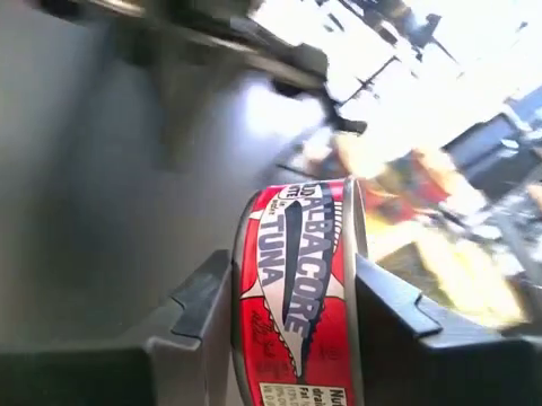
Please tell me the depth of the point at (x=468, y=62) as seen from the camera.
315.2 centimeters

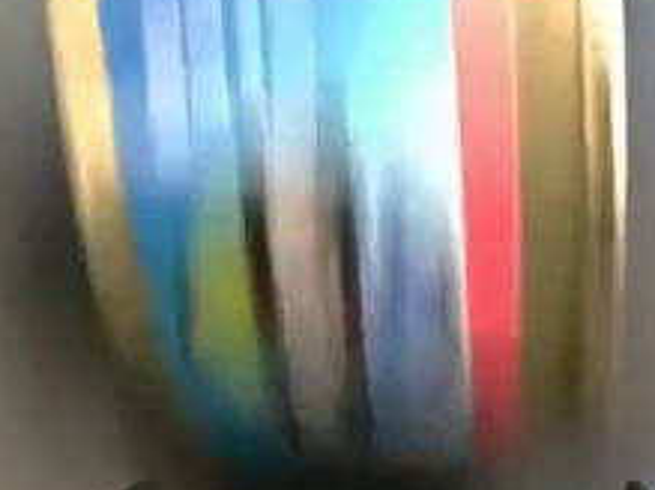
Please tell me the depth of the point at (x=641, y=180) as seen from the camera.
16.8 centimeters

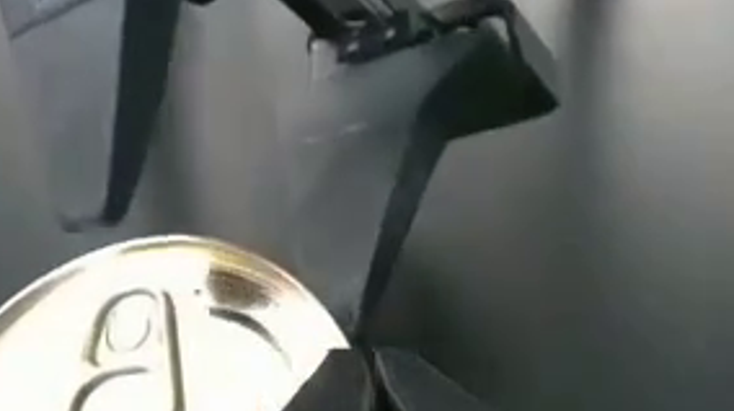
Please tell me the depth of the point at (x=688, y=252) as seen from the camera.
24.5 centimeters

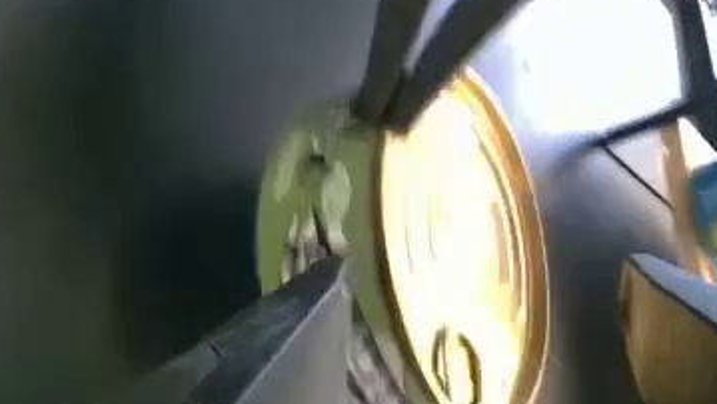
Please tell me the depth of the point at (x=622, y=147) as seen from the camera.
37.5 centimeters

